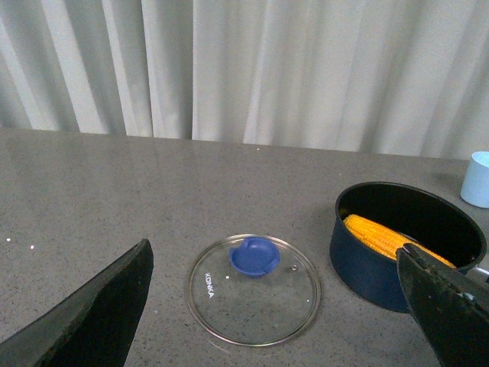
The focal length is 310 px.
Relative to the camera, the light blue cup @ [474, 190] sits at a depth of five hundred forty millimetres.
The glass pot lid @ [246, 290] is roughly one hundred sixty-six millimetres across.
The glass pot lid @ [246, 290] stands fifty-six millimetres high.
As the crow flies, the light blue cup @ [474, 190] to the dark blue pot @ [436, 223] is one hundred ninety-six millimetres.
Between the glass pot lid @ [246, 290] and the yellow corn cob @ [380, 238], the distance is one hundred seventy-eight millimetres.
